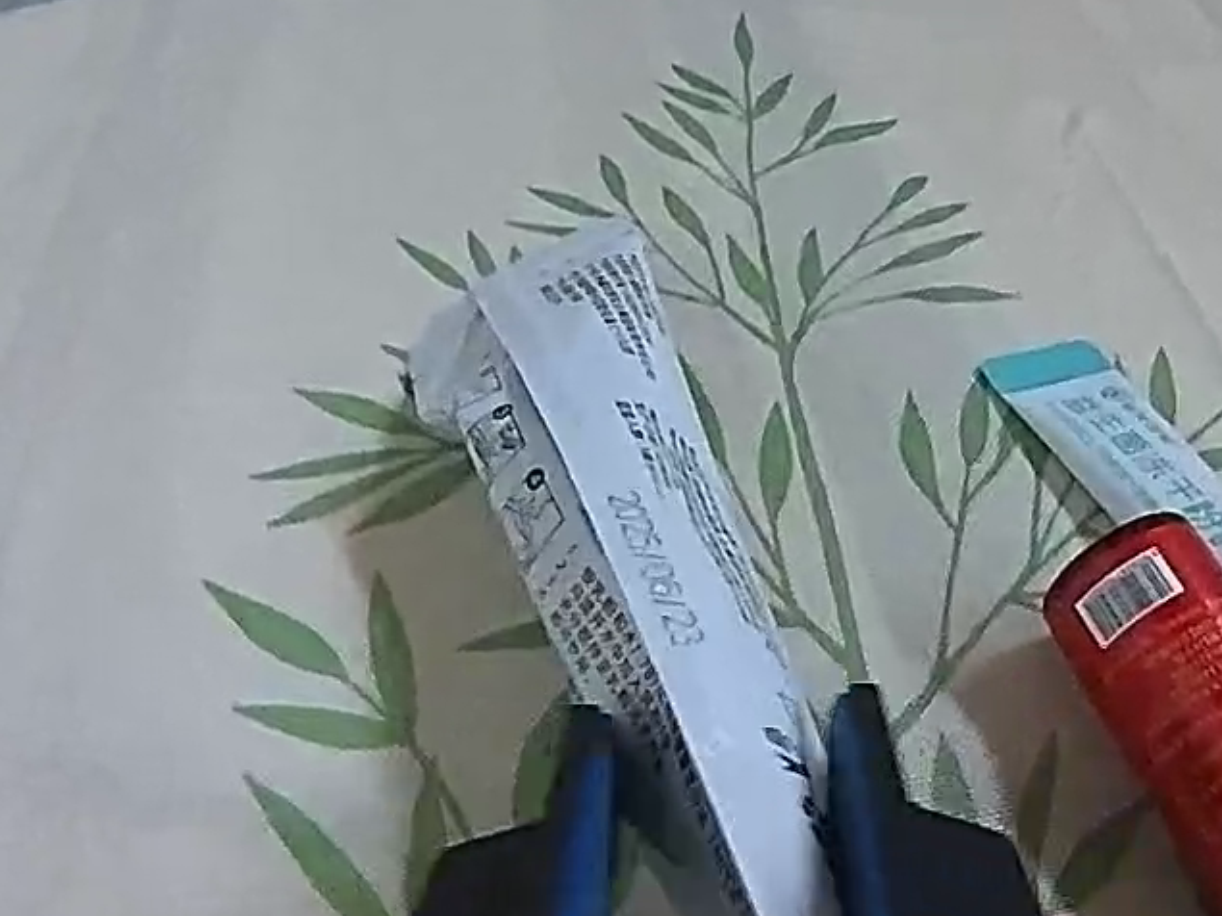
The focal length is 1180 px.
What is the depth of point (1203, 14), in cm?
29.8
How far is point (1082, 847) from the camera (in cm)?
13.5
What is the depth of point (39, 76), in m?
0.26
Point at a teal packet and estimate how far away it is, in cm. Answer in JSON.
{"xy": [1063, 393], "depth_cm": 18.8}
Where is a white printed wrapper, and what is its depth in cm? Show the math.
Position in the image: (549, 366)
Opposite edges: (558, 654), (759, 581)
Size in pixels = sqrt((759 - 558)**2 + (654 - 581)**2) = 214 px
Real size ~ 2.3 cm
Depth = focal length * real size / size in pixels = 1180 * 2.3 / 214 = 12.7 cm
